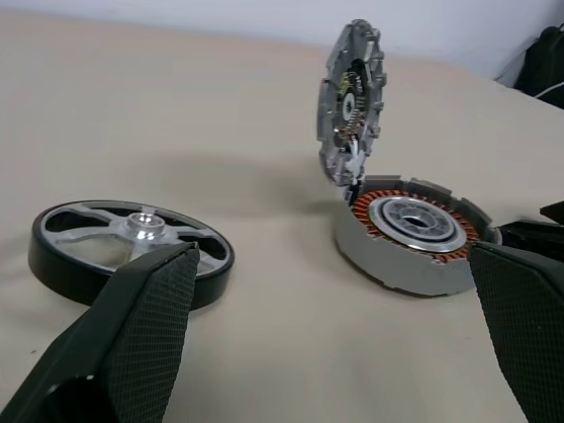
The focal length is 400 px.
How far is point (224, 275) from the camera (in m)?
0.178
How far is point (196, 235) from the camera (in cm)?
19.0
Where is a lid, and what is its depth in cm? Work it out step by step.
Pixel: (350, 105)
Edge pixels: (340, 185), (361, 19)
Span in pixels = sqrt((361 - 340)**2 + (185 - 19)**2) = 167 px
Real span ~ 9.0 cm
Depth = focal length * real span / span in pixels = 400 * 9.0 / 167 = 21.6 cm
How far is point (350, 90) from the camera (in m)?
0.229
